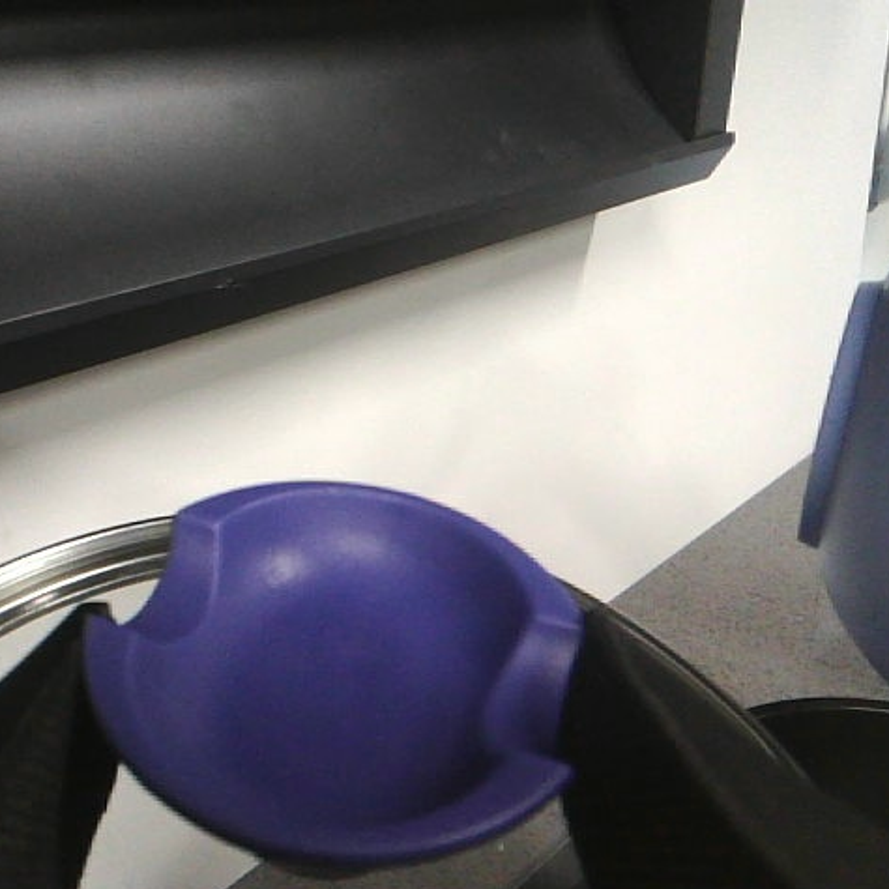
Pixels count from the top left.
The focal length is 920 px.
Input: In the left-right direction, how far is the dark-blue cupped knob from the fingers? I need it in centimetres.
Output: 0.1 cm to the left
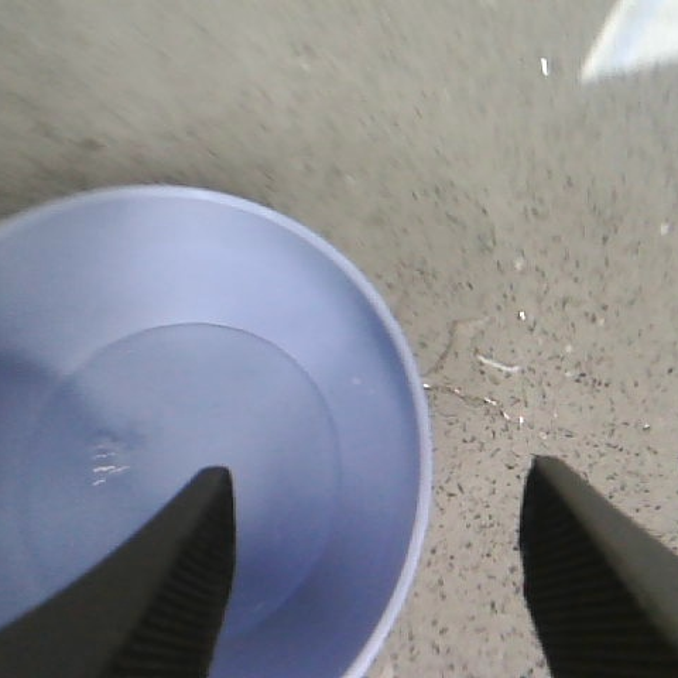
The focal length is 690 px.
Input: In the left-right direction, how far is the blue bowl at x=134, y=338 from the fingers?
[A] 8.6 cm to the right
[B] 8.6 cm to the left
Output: [B]
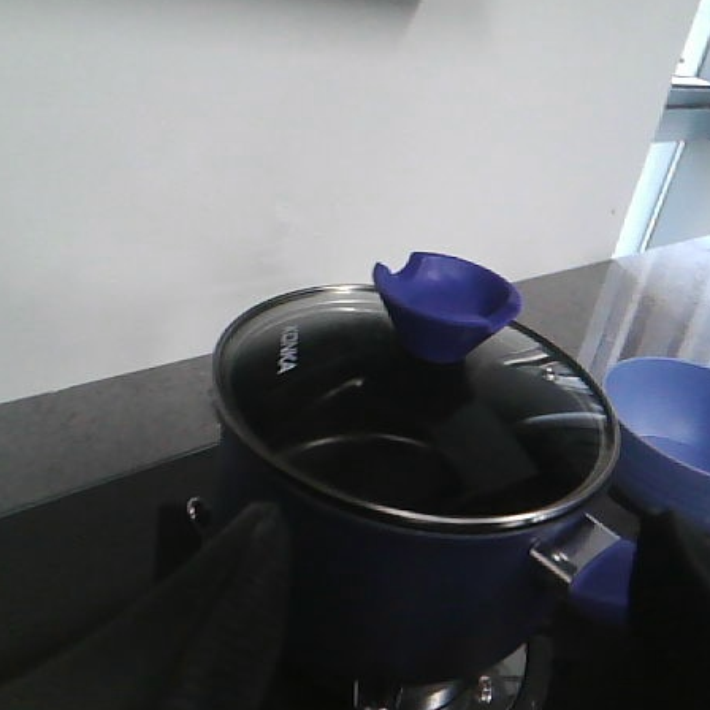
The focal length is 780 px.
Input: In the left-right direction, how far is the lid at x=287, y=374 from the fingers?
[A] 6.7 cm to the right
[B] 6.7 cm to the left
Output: [B]
